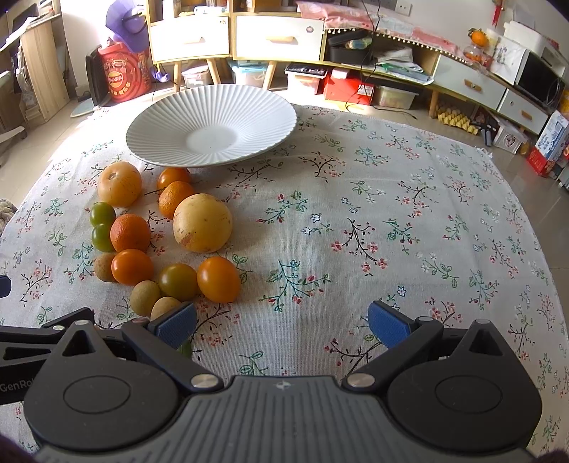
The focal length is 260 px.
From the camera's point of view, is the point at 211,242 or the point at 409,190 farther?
the point at 409,190

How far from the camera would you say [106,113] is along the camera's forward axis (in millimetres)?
361

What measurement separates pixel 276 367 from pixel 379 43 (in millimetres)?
1271

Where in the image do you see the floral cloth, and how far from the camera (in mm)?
[391,221], 252 mm

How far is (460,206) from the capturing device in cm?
27.9

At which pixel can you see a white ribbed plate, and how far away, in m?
(249, 103), 0.332 m

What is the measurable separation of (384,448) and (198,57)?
128.4cm

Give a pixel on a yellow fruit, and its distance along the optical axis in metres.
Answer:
(202, 223), 0.197 metres

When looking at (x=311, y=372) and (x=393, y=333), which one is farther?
(x=311, y=372)

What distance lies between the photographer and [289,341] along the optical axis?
178 millimetres

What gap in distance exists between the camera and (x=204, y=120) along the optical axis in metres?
0.328

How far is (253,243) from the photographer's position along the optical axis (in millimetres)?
229

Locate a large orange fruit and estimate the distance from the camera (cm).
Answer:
[119,184], 22.0 cm

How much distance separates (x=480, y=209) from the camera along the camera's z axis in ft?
0.927

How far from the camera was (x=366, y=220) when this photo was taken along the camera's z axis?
249 millimetres

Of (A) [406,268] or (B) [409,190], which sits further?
(B) [409,190]

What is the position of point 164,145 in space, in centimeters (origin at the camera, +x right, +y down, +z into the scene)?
(-14.0, -11.5, 27.9)

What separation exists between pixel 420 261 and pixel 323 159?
0.514 ft

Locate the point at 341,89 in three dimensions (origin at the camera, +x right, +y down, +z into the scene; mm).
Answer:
(272, -690, 1042)

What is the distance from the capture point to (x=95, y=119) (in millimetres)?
352

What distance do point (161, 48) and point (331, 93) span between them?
81.0cm
